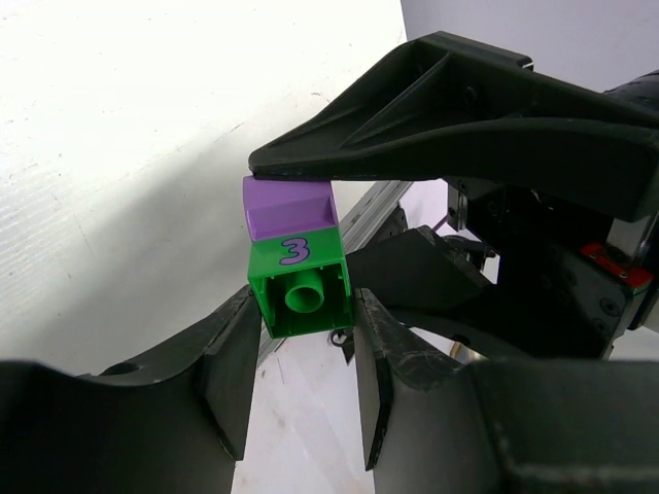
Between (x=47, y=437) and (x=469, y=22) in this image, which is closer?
(x=47, y=437)

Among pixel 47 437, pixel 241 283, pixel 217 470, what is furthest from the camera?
pixel 241 283

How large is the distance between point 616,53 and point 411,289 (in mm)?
534

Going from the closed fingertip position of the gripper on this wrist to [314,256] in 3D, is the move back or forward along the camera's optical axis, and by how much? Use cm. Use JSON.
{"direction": "back", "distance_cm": 1.8}

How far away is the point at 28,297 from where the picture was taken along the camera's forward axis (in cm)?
22.9

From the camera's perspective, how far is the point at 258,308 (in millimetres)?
142

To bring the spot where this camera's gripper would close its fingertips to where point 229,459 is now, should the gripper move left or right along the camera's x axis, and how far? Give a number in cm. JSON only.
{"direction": "left", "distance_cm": 1.9}

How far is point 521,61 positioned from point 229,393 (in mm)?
125

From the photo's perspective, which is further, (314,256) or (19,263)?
(19,263)

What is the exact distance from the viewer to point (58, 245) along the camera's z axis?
0.781 feet

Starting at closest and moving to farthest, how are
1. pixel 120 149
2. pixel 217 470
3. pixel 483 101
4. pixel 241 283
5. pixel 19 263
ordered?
pixel 217 470 < pixel 483 101 < pixel 19 263 < pixel 120 149 < pixel 241 283

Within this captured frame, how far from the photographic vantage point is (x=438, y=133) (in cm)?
11.5

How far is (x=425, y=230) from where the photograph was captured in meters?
0.208

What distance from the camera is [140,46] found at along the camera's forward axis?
0.866 feet

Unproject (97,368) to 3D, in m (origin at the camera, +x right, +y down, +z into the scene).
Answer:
(-0.148, 0.078, 0.265)

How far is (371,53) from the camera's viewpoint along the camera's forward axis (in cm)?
48.7

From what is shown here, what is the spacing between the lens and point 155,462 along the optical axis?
0.214 ft

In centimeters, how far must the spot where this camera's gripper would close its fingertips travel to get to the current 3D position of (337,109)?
7.2

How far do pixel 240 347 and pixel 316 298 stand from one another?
3.5 centimetres

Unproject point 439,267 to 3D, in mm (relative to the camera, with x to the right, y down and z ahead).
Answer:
(54, 7, 187)

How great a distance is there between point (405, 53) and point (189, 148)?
0.200 meters

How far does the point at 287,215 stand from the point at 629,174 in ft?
0.317

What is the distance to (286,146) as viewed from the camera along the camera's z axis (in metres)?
0.148

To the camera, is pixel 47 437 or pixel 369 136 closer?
pixel 47 437

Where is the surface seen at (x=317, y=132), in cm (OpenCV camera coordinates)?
(-0.2, -4.4, 15.0)

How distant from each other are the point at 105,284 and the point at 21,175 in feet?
0.265

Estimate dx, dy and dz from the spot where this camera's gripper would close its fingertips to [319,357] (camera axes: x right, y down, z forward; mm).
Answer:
(3, 107, 318)
